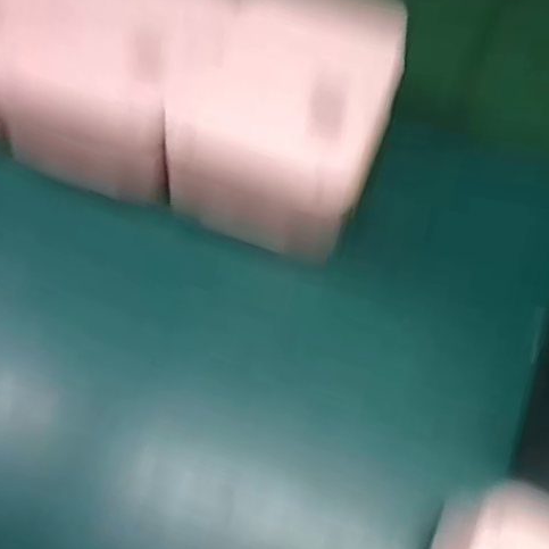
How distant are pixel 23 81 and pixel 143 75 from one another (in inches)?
2.35

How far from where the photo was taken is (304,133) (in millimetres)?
334

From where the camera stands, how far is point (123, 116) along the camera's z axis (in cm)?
33.8

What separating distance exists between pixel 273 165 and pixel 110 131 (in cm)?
8.6

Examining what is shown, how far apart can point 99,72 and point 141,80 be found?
0.021m

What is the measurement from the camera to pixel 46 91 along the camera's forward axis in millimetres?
336

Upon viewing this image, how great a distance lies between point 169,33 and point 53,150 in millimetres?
88

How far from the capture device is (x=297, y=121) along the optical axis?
1.103 feet

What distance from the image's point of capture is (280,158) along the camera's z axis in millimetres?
328

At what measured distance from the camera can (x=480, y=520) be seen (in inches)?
10.05

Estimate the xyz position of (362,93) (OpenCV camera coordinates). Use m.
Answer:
(0.044, -0.091, 0.346)

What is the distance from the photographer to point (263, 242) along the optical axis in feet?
1.209

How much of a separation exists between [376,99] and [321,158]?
0.168 ft

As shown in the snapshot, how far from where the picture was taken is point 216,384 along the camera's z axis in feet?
1.925

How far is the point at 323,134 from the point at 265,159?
0.104 feet

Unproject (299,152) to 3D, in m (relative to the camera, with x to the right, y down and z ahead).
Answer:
(0.012, -0.059, 0.329)

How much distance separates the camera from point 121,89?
0.338 m

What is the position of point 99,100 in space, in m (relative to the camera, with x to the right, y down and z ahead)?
(-0.088, -0.087, 0.336)
